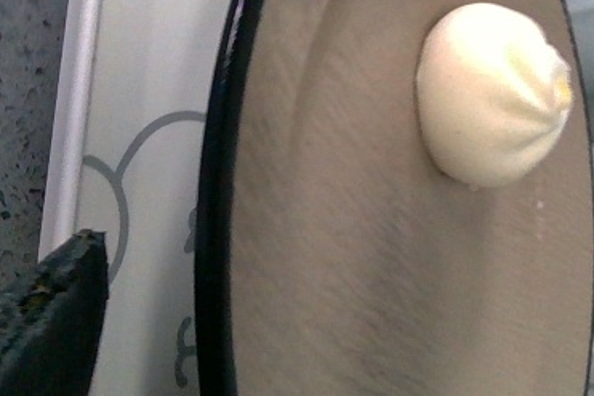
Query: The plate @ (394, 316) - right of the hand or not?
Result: Yes.
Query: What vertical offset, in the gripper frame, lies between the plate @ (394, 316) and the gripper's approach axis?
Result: Down: 7.3 centimetres.
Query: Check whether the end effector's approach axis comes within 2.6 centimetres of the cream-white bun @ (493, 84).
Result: No.
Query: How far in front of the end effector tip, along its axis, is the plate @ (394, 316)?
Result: 5.3 centimetres.
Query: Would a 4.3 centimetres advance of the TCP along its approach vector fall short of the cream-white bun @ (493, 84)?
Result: Yes.
